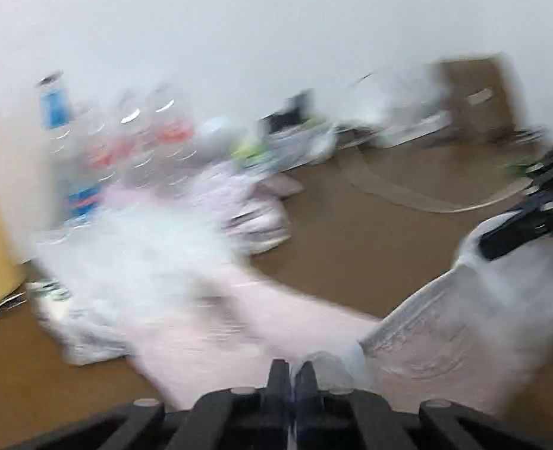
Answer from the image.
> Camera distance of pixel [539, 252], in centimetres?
24.1 cm from the camera.
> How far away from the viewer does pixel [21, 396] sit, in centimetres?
Looks like 33.2 cm.
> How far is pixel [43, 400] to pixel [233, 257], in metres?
0.213 m
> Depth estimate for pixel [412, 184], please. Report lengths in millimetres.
I'd estimate 653 mm.
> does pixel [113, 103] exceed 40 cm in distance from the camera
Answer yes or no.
Yes
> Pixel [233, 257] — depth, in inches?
The camera is 15.5 in from pixel [233, 257].
